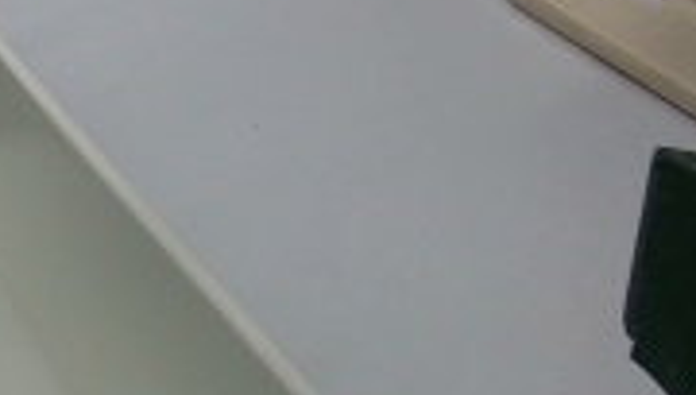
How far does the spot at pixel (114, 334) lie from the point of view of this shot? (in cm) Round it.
16 centimetres
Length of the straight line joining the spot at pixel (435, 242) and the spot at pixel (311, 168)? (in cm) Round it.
5 centimetres
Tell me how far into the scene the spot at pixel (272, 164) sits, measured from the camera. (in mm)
279 millimetres
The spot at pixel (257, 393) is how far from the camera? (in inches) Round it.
5 inches
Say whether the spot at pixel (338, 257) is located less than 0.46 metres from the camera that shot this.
Yes
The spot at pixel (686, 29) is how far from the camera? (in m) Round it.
0.39 metres
